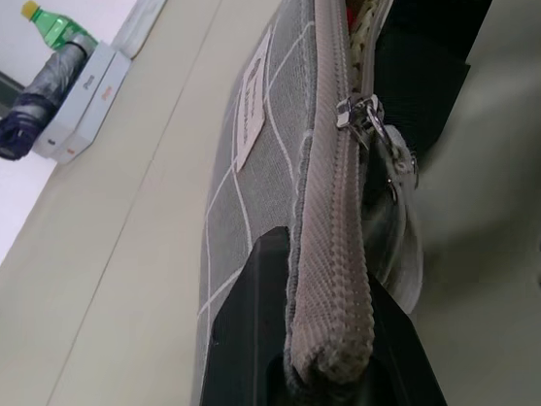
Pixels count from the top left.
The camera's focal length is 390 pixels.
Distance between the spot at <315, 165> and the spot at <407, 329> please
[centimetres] 3.3 centimetres
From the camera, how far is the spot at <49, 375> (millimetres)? 267 millimetres
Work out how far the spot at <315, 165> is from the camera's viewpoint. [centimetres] 7.3 centimetres
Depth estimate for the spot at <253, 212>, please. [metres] 0.121 metres
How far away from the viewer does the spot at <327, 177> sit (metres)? 0.071 metres
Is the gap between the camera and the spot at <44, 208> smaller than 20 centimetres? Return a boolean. false
